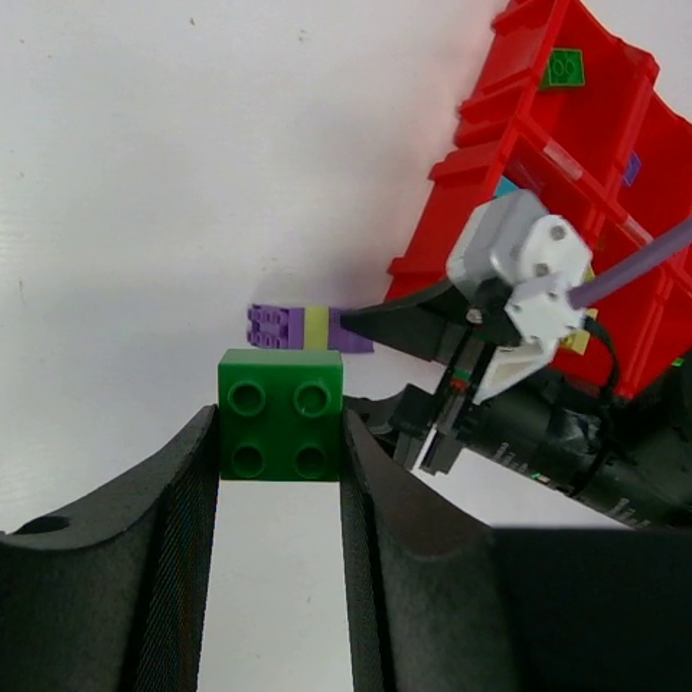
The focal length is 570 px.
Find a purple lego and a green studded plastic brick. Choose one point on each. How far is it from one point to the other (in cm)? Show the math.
Purple lego: at (274, 327), depth ≈ 38.1 cm
Green studded plastic brick: at (281, 397), depth ≈ 13.9 cm
Difference across the image ≈ 3.0 cm
Depth difference = 38.1 - 13.9 = 24.2 cm
Total distance = √(difference across the image² + depth difference²) = √(3.0² + 24.2²) = 24.4 cm
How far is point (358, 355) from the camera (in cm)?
46.2
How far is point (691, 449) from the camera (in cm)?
21.6
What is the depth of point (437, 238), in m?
0.436
